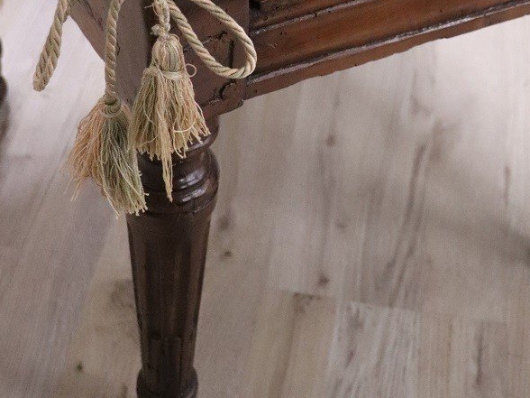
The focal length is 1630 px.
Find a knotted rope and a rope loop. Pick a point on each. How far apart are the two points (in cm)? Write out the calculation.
Knotted rope: pixel (159, 81), depth ≈ 106.9 cm
Rope loop: pixel (161, 6), depth ≈ 105.1 cm
Gap across the image ≈ 5.0 cm
Depth gap = 106.9 − 105.1 = 1.8 cm
Distance = √(gap across the image² + depth gap²) = √(5.0² + 1.8²) = 5.3 cm
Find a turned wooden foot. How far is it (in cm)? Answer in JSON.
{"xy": [171, 291], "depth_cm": 127.6}
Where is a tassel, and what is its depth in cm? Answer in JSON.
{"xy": [166, 109], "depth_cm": 107.9}
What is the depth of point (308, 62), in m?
1.203
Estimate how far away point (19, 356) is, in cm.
152.3
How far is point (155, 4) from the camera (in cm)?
105.3
